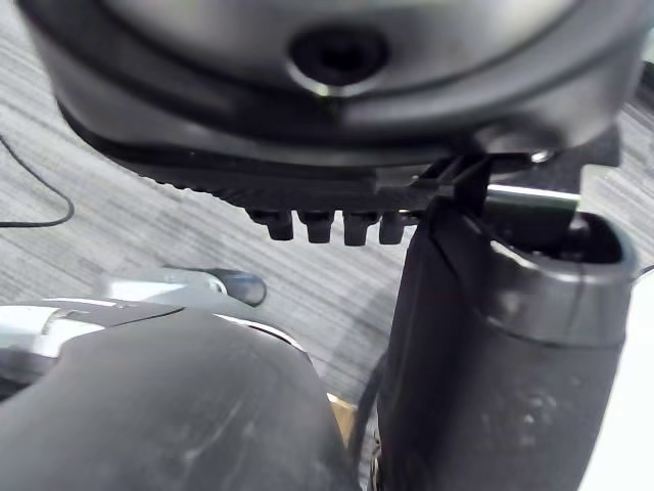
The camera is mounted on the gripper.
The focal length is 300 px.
> Which of the two, the spot at pixel 333,292 or the spot at pixel 165,442, is further from the camera?
The spot at pixel 333,292.
> Say which is more distant from the camera: the spot at pixel 341,288 or the spot at pixel 36,354.
The spot at pixel 341,288.
> How far does the spot at pixel 311,276 lie from the point of view of this shot? Answer in centimeters.
60.5 cm.
> Estimate, in the real 3D scene, the distance from the spot at pixel 250,297 to the spot at pixel 445,417. Answer in centimeters.
53.3 cm.
> nearer the camera? the spot at pixel 250,297 or the spot at pixel 445,417
The spot at pixel 445,417.
> I'd like to know the distance between the spot at pixel 341,288 and the spot at pixel 311,276. Answer in centimeters.
6.7 cm.
